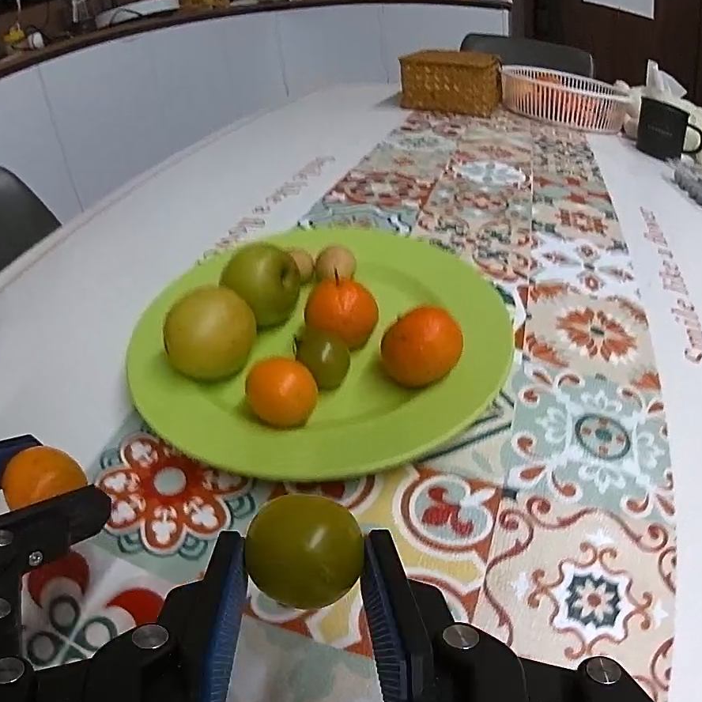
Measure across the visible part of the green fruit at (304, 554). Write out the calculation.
True span ≈ 2.8 cm
Edges: (304, 494), (304, 610)
Apparent span = 610 − 494 = 116 px
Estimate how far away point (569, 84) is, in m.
0.702
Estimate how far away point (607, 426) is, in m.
0.219
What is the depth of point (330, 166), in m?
0.511
